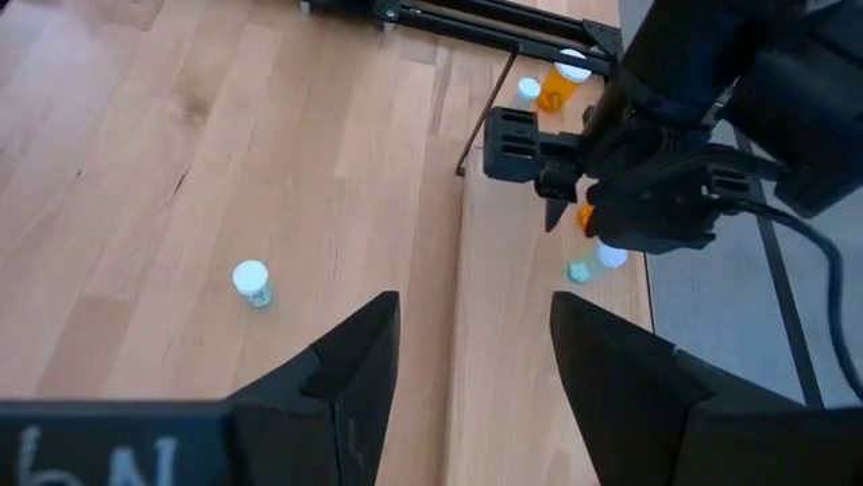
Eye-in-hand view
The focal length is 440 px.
Check whether the width of the white cap at pixel (x=250, y=272) is under 5 centimetres. (yes/no) yes
In terms of distance to the camera, which is greater: the white cap at pixel (x=250, y=272) or the pale yellowish medicine bottle at pixel (x=568, y=76)? Tell me briefly. The pale yellowish medicine bottle is deeper.
